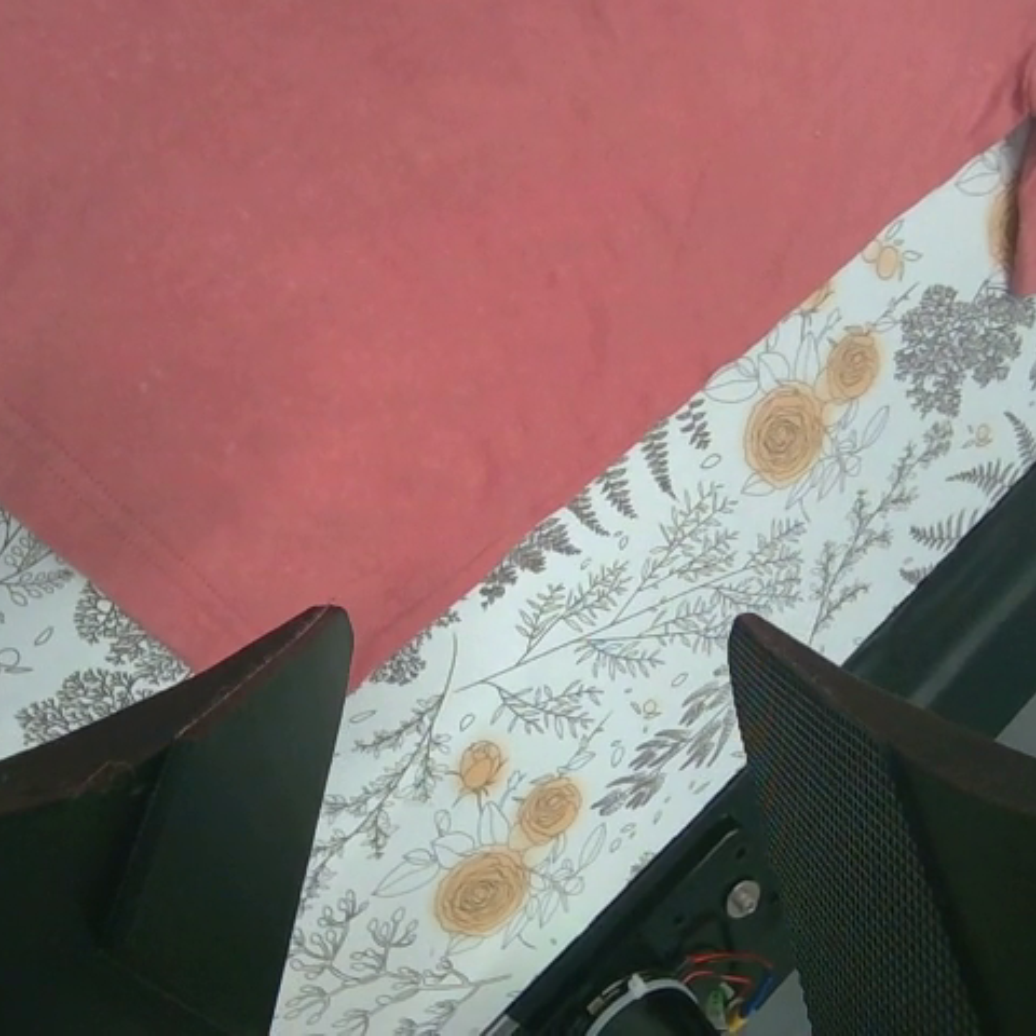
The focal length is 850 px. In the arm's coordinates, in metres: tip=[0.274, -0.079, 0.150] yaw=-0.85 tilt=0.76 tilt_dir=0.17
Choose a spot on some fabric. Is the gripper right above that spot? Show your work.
Fabric: pixel (372, 268)
Spot straight below the gripper: (350, 487)
Gap right in the image ≈ 0.010 m
Gap up in the image ≈ 0.066 m
Image right, in the arm's axes = (cos(yaw), sin(yaw)) = (cos(-0.85), sin(-0.85)) = (0.660, -0.751)
Image up, in the arm's axes = (-sin(yaw), cos(yaw)) = (0.751, 0.660)
Move = gap right * image right + gap up * image up = 0.010 * (0.660, -0.751) + 0.066 * (0.751, 0.660) = (0.056, 0.036) m
Goal = tip + move = (0.274, -0.079) + (0.056, 0.036) = (0.330, -0.043) m
Distance to move = sqrt(0.056^2 + 0.036^2) = 0.067 m
Lined up (within 0.02 m)? 0.067 >= 0.02, so no
